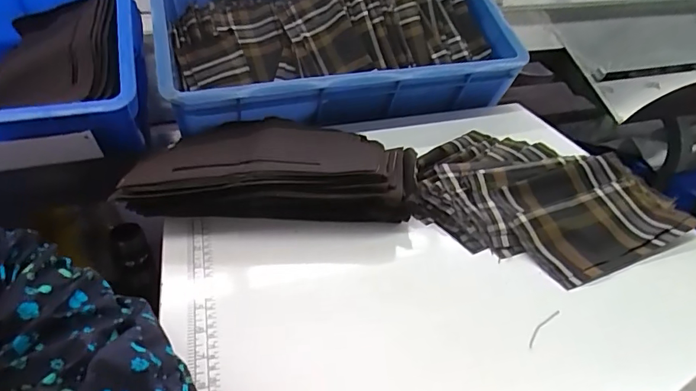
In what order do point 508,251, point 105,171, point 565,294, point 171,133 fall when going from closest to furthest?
point 565,294
point 508,251
point 105,171
point 171,133

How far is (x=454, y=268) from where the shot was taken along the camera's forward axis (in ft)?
1.441

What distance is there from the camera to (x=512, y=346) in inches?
14.58

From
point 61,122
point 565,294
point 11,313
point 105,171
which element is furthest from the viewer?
point 105,171

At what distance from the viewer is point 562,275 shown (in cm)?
43.3

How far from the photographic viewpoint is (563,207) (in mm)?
485

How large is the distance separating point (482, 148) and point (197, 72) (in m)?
0.401

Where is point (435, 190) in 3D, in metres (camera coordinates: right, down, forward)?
(0.096, -0.006, 0.508)

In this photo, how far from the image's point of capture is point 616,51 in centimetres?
138.8

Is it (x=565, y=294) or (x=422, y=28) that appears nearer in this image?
(x=565, y=294)

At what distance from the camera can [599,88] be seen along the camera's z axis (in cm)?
96.2

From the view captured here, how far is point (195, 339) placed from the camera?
36.7cm

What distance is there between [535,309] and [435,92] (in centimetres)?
38.0

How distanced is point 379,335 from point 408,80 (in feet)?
1.250

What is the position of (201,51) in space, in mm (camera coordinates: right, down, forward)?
(-211, -208, 661)

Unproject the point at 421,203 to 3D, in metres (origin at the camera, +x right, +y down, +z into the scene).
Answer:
(0.078, 0.008, 0.495)

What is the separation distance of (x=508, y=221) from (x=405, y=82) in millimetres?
271

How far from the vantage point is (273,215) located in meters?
0.482

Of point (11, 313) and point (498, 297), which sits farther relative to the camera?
point (498, 297)

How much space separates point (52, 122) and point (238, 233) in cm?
26.4

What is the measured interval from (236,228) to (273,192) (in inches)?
2.51

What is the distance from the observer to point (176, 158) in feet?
1.720

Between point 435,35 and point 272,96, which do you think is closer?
point 272,96
